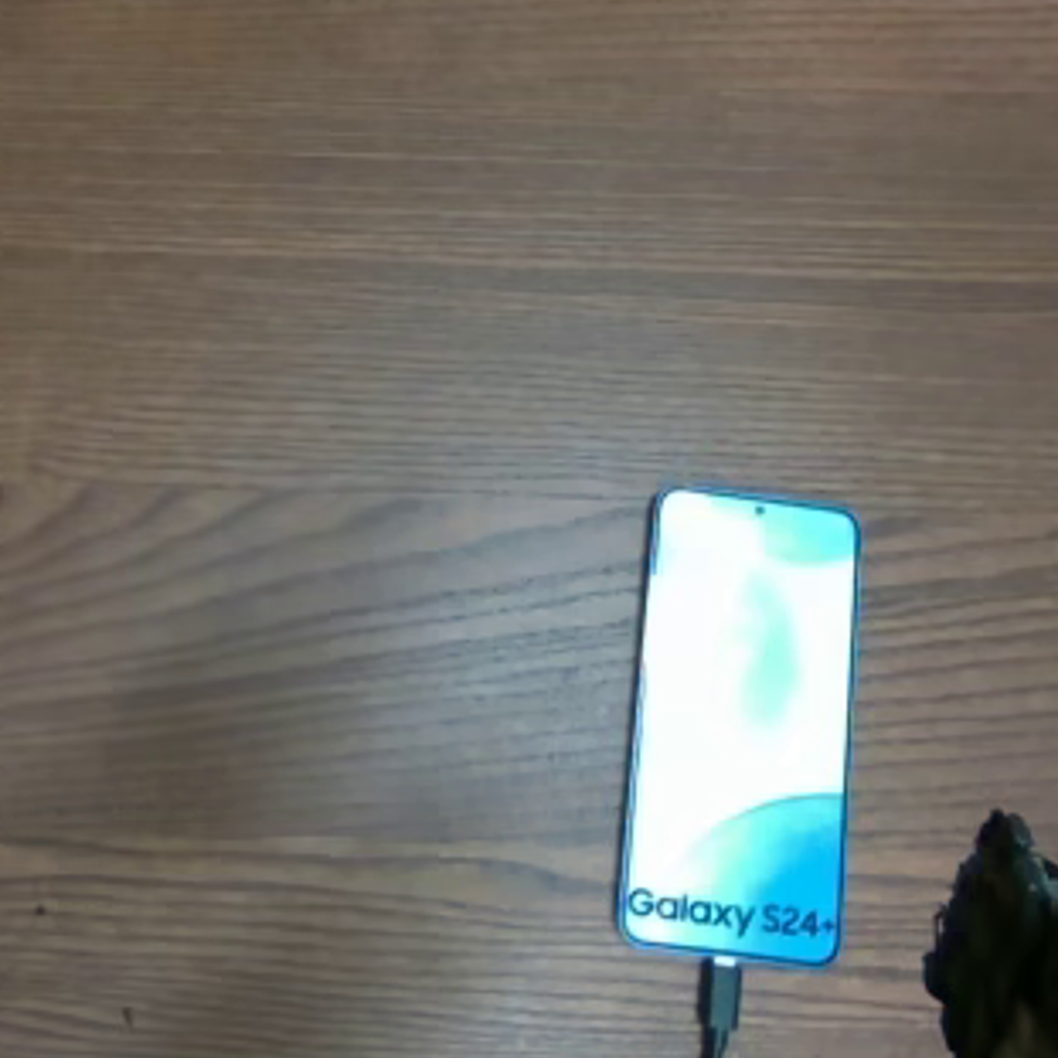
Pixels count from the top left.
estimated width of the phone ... 7.4cm.
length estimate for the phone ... 15.7cm.
